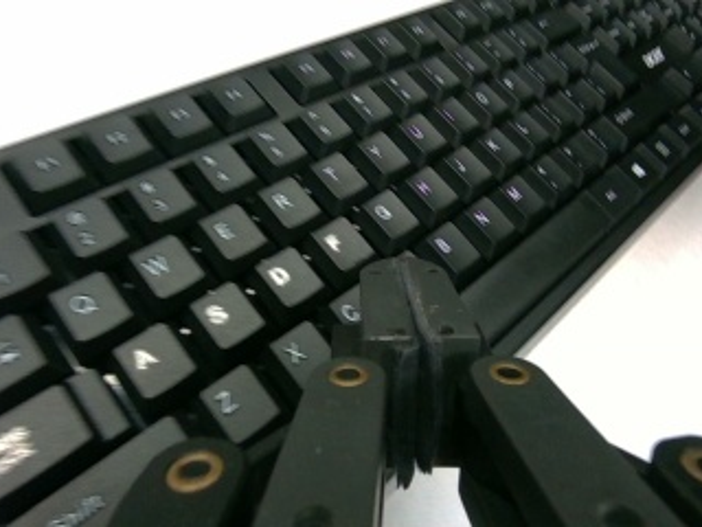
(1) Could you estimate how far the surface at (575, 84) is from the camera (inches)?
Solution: 7.9 inches.
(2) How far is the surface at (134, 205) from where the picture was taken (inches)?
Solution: 4.8 inches.
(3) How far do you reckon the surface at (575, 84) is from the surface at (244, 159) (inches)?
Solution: 5.8 inches.
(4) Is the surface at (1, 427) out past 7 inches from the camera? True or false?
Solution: False.
